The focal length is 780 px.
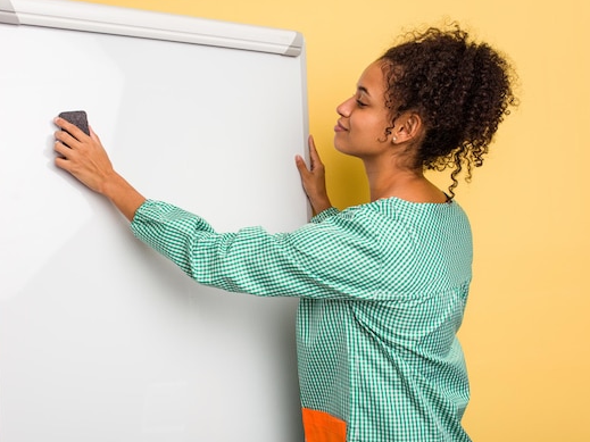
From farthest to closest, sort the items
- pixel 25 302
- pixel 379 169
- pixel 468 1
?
pixel 468 1, pixel 379 169, pixel 25 302

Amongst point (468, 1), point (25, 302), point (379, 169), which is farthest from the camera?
point (468, 1)

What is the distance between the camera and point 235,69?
4.79ft

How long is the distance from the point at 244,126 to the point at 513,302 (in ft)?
3.32

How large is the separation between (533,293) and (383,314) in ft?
3.22

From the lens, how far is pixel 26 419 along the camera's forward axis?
120 cm

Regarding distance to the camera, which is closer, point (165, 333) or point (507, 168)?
point (165, 333)

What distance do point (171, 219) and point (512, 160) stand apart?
3.81 ft

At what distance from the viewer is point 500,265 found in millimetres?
2084

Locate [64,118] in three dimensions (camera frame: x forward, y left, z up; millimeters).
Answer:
(1249, 372, 165)

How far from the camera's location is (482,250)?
6.76 ft

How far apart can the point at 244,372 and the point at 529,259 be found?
1.02 meters

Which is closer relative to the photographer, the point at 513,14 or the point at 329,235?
the point at 329,235

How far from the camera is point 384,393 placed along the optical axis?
130 cm

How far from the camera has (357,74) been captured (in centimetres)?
189

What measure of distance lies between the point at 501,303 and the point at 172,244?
1151 mm

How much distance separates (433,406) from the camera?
1354 mm

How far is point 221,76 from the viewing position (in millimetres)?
1440

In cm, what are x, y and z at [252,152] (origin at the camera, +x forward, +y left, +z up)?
(148, 8, 13)

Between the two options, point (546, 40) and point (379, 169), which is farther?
point (546, 40)

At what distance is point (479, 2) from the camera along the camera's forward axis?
2.07 metres

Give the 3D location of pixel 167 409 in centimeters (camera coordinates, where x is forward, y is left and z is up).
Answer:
(132, 22, -32)

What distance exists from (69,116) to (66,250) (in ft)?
0.71
